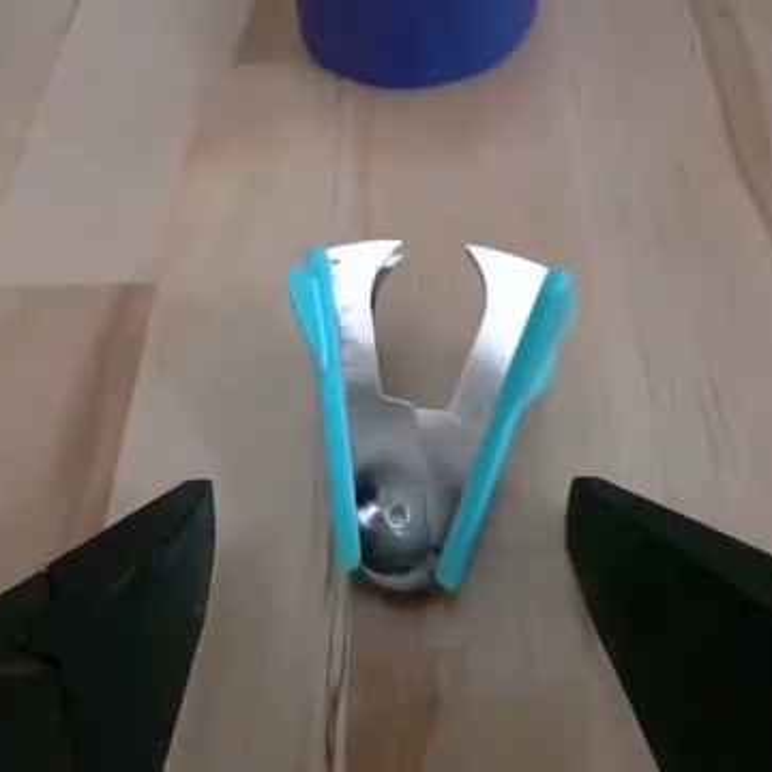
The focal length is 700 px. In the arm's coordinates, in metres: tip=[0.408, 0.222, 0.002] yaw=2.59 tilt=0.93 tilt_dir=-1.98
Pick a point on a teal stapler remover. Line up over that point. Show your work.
Teal stapler remover: at (427, 419)
Spot straight below the gripper: (406, 504)
Gap right in the image ≈ 0.005 m
Gap up in the image ≈ 0.013 m
Image right, in the arm's axes = (cos(yaw), sin(yaw)) = (cos(2.59), sin(2.59)) = (-0.852, 0.524)
Image up, in the arm's axes = (-sin(yaw), cos(yaw)) = (-0.524, -0.852)
Move = gap right * image right + gap up * image up = 0.005 * (-0.852, 0.524) + 0.013 * (-0.524, -0.852) = (-0.011, -0.008) m
Target = tip + move = (0.408, 0.222) + (-0.011, -0.008) = (0.397, 0.214) m
Length of the move = sqrt((-0.011)^2 + (-0.008)^2) = 0.014 m
Lined up before moving (within 0.02 m)? 0.014 < 0.02, so yes
